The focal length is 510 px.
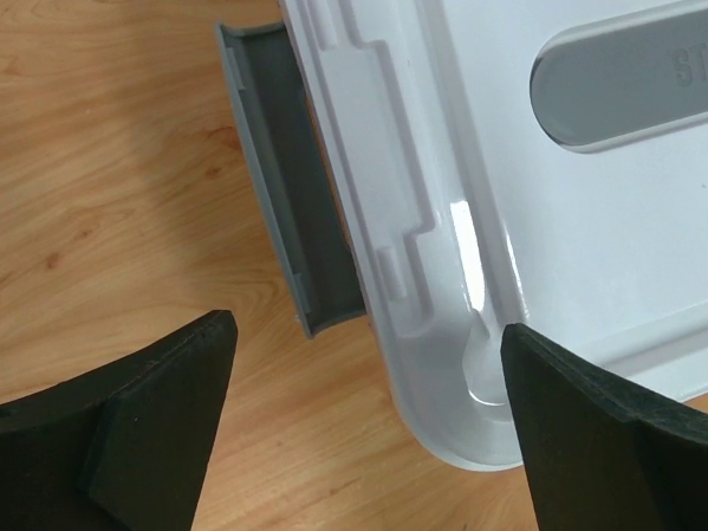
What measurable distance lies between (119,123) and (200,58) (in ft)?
0.182

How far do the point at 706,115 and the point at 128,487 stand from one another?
0.185 m

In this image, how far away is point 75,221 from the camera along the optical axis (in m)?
0.273

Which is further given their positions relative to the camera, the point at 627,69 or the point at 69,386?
the point at 627,69

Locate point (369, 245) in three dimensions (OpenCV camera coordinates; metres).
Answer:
(0.005, -0.006, 0.147)

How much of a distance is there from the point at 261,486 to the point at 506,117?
25.0 centimetres

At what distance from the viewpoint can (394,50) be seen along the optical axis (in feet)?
0.457

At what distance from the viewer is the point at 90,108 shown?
0.271m

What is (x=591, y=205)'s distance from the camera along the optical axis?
151 mm

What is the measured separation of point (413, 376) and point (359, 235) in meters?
0.045

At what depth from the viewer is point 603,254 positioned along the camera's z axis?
153mm

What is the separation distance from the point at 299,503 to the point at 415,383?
0.190 m

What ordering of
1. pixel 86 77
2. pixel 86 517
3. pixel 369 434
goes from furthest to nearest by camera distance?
pixel 369 434
pixel 86 77
pixel 86 517

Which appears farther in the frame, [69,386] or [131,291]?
[131,291]

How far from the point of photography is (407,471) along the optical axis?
312 millimetres

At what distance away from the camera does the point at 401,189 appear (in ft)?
0.477

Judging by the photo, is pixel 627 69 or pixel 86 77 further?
pixel 86 77

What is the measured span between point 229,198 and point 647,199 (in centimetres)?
20.7

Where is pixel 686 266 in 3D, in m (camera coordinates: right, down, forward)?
(0.106, 0.000, 0.158)

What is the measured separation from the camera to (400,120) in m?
0.142

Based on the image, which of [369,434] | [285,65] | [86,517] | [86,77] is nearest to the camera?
[86,517]

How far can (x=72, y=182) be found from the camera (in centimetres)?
27.2

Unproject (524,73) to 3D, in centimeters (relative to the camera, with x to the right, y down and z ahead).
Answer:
(4.9, -5.5, 14.5)
